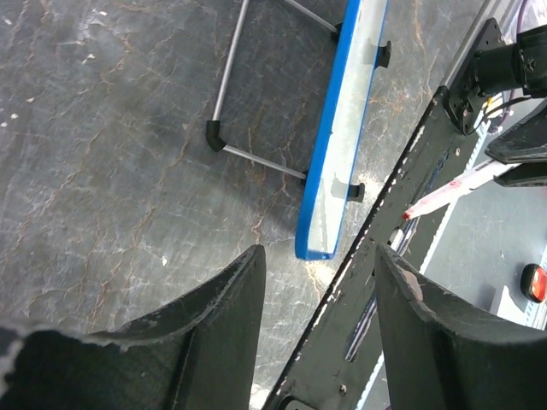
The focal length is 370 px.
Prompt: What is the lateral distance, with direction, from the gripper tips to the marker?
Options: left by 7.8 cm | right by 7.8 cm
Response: right by 7.8 cm

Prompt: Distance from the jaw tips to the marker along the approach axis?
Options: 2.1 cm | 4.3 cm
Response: 4.3 cm

